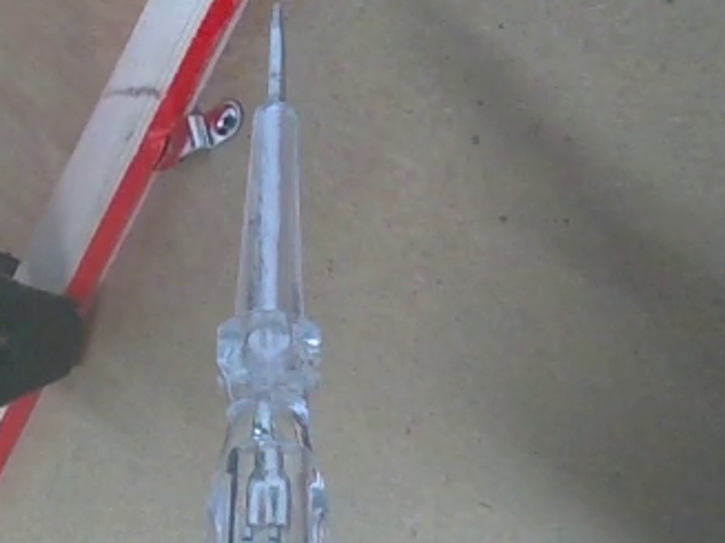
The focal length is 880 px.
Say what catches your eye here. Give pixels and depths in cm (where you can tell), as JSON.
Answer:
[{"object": "clear-handled screwdriver", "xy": [269, 251]}, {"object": "small metal clip", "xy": [207, 136], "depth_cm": 17.5}]

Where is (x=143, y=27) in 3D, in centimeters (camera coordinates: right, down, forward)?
(-4.6, -5.0, 18.0)

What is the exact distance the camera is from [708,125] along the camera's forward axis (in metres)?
0.14

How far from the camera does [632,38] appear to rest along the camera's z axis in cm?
14.8

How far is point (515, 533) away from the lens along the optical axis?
0.14m

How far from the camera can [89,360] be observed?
0.18 meters

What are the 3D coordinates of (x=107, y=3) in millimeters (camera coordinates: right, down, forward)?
(-60, -63, 204)

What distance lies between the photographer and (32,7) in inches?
8.48

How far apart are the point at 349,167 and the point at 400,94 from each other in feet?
0.05

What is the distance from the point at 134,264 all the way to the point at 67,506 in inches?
2.19

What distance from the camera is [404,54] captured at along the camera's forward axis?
0.16 meters

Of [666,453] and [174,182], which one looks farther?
[174,182]

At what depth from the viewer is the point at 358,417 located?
0.509ft

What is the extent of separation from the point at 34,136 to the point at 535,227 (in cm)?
12.8

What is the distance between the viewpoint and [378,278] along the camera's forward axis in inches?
6.18

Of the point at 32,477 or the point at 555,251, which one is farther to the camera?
the point at 32,477

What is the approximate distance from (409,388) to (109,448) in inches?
2.74
